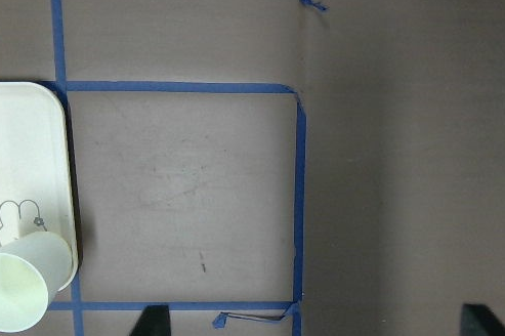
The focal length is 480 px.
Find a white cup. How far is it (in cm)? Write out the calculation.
Pixel: (10, 285)
Opposite edges: (3, 246), (38, 321)
Size in the image = sqrt((38 - 3)**2 + (321 - 246)**2) = 83 px
Physical size ~ 7.6 cm
Distance from the camera = focal length * physical size / size in the image = 480 * 7.6 / 83 = 44.0 cm
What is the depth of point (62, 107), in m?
0.476
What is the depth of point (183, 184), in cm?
49.6
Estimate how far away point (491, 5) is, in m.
0.472
